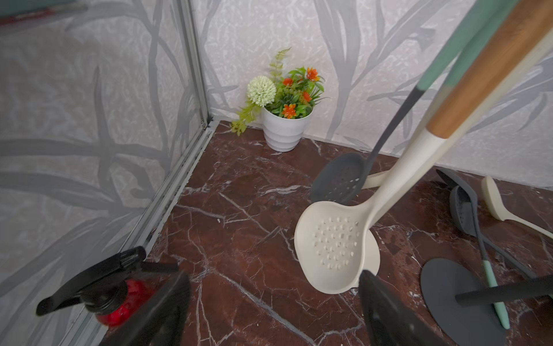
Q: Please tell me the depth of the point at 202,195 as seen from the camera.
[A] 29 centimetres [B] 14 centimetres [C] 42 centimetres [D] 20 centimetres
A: C
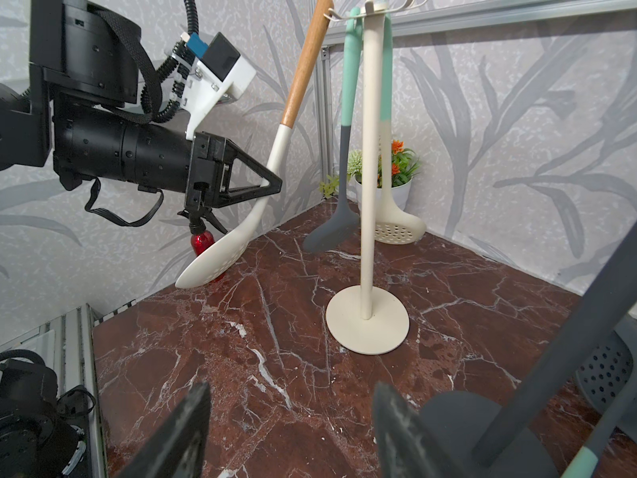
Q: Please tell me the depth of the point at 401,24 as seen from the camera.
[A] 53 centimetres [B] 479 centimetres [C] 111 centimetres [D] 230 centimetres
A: A
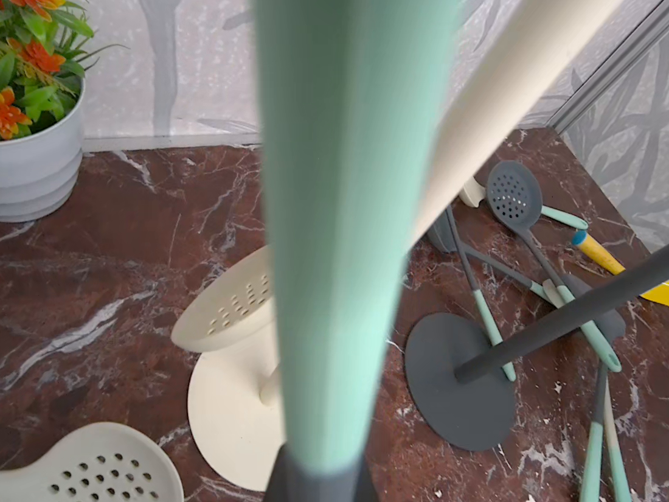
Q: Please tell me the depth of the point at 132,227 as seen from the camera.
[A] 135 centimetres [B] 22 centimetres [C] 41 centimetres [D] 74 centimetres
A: C
